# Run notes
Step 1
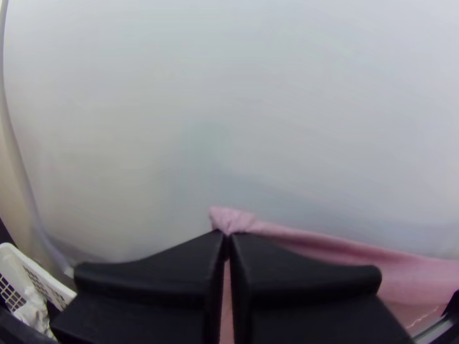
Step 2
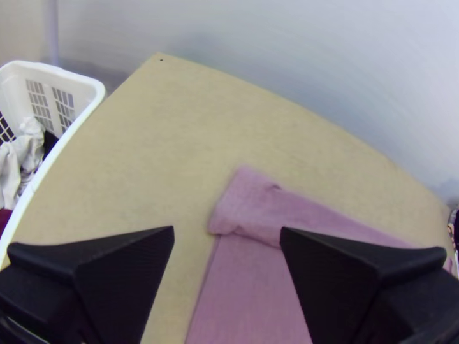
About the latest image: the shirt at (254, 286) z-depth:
0.222 m
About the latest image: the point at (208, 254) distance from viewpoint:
0.229 m
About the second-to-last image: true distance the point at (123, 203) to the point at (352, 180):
0.463 m
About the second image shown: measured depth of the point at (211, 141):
0.310 m
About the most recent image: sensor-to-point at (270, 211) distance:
0.277 m
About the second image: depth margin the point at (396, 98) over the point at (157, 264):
0.312 m
